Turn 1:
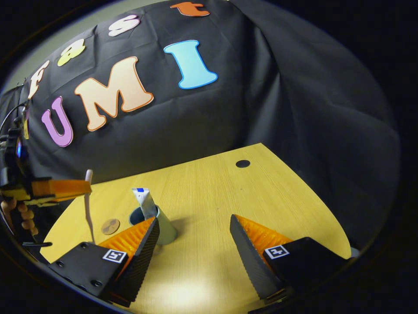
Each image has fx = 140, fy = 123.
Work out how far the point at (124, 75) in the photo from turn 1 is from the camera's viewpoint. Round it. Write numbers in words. Forty-three centimetres
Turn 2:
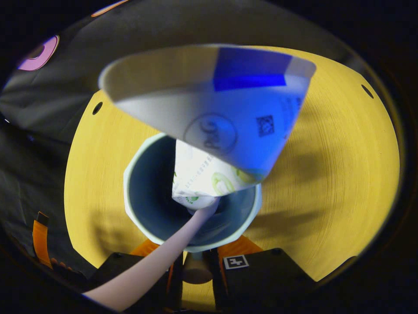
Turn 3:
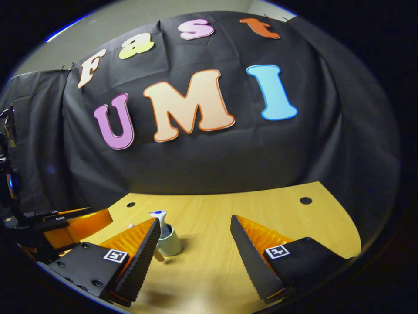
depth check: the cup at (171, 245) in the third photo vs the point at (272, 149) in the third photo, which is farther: The point at (272, 149) in the third photo
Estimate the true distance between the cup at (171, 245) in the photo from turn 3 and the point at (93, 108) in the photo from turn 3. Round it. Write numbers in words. Eighty centimetres
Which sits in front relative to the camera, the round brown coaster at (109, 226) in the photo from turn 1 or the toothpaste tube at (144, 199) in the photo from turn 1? The toothpaste tube
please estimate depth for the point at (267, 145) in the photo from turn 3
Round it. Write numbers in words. Fifty-six centimetres
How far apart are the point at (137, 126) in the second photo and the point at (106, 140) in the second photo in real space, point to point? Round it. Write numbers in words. Nine centimetres
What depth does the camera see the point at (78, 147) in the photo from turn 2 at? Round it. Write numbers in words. Twenty-seven centimetres
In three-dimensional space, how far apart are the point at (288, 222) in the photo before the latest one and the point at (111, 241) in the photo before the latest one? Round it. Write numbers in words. Thirty centimetres
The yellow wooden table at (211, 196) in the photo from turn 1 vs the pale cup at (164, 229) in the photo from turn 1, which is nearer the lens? The pale cup
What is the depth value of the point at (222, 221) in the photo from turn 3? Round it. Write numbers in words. Forty-five centimetres
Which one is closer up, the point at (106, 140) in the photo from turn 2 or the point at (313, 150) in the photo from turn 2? The point at (313, 150) in the photo from turn 2
